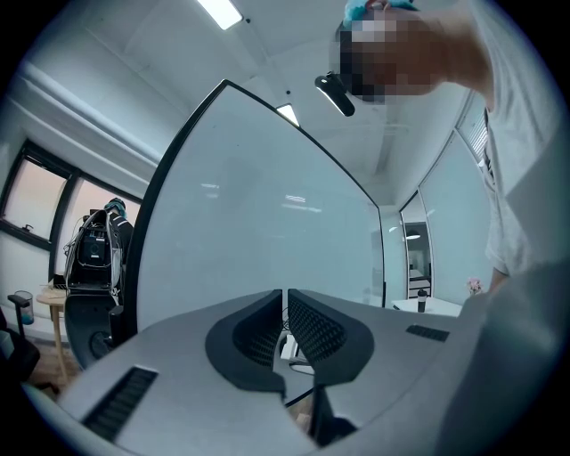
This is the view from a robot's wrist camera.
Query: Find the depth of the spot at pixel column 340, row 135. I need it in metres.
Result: Roughly 2.02 m.
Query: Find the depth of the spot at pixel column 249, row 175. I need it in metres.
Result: Roughly 0.27 m.
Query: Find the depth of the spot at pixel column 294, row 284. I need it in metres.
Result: Roughly 0.30 m.
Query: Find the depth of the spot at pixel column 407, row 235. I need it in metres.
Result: Roughly 2.13 m.
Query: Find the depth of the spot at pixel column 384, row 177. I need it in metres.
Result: Roughly 2.73 m.
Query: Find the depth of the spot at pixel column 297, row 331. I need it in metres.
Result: Roughly 0.09 m.
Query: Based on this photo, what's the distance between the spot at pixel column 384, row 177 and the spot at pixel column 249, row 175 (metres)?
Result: Roughly 3.66 m.
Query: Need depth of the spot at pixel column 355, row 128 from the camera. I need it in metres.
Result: Roughly 1.83 m.
